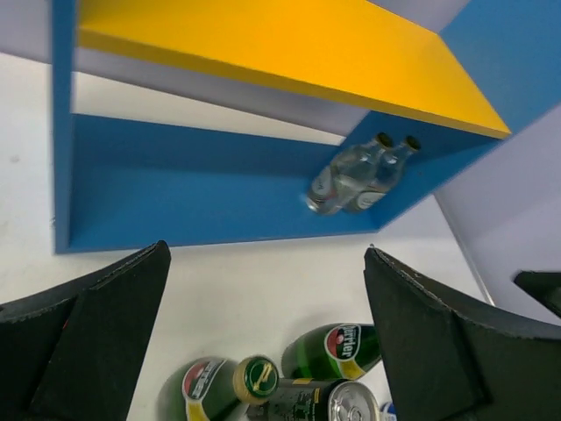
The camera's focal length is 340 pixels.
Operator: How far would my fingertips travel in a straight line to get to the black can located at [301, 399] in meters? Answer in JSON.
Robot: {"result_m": 0.212}
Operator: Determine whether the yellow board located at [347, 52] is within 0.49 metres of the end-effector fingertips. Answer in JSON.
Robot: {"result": true}
